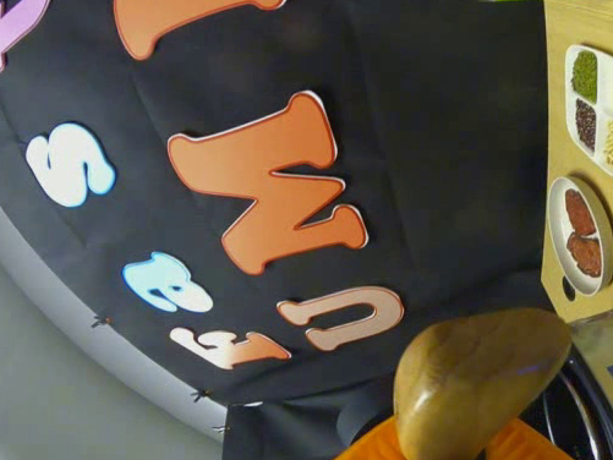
Is point (393, 58) at a shallower depth than point (291, 261)? Write 1 for yes and 0 for no.
=> 1
Is point (453, 437) at a shallower depth than point (499, 109)? Write 1 for yes and 0 for no.
=> 1
Is point (557, 233) at a shallower depth than point (595, 9)? Write 1 for yes and 0 for no.
=> 0
How far does the camera sit from point (383, 10)?
=> 503 mm
How far is point (383, 10) away from point (453, 437)?
=> 610 mm
Taking depth into account, what's the distance between point (291, 261) and point (557, 233)?
=> 542 mm
Estimate how far point (499, 109) lies from point (393, 58) in the physical scene.
=> 215 mm
